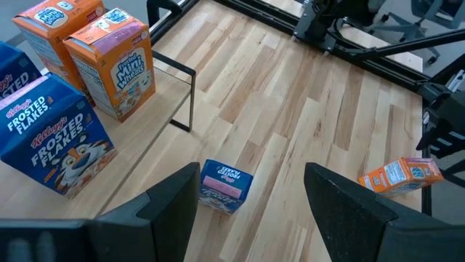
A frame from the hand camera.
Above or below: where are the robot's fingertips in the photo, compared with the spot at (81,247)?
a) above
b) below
a
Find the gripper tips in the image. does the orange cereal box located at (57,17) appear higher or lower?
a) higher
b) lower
a
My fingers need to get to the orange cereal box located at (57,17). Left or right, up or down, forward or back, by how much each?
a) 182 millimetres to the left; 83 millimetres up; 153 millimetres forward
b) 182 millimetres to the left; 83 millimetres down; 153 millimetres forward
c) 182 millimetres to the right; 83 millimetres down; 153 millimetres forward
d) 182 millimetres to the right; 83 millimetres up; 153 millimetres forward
a
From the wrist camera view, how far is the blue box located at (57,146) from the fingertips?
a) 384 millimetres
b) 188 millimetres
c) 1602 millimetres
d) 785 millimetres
b
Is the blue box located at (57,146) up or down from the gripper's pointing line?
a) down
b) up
a
